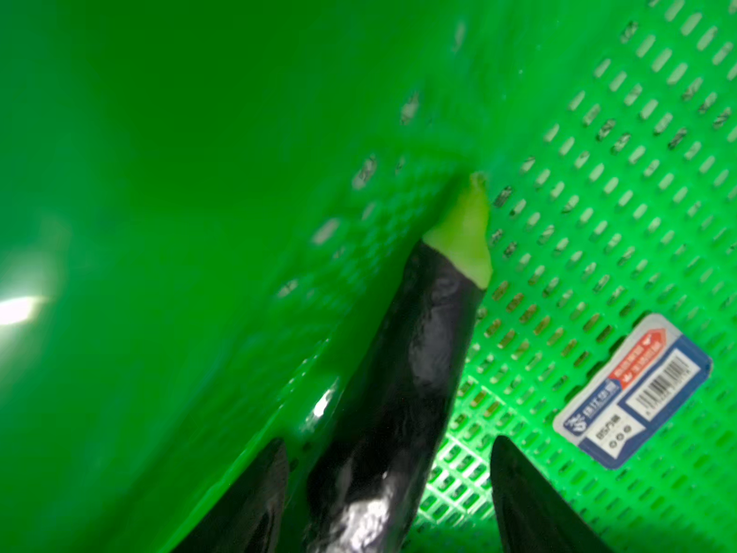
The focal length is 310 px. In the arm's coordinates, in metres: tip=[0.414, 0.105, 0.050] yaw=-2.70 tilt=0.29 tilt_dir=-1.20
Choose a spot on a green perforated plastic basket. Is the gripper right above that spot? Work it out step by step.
Green perforated plastic basket: pixel (655, 167)
Going straight down, the gripper lands at: (385, 450)
Gap right in the picture ≈ 0.092 m
Gap up in the picture ≈ 0.080 m
Picture right, in the arm's axes = (cos(yaw), sin(yaw)) = (cos(-2.70), sin(-2.70)) = (-0.904, -0.427)
Picture up, in the arm's axes = (-sin(yaw), cos(yaw)) = (0.427, -0.904)
Move = gap right × picture right + gap up × picture up = 0.092 × (-0.904, -0.427) + 0.080 × (0.427, -0.904) = (-0.049, -0.112) m
Goal = tip + move = (0.414, 0.105) + (-0.049, -0.112) = (0.365, -0.007) m
Length of the move = √((-0.049)² + (-0.112)²) = 0.122 m
Lined up (within 0.02 m)? 0.122 ≥ 0.02, so no
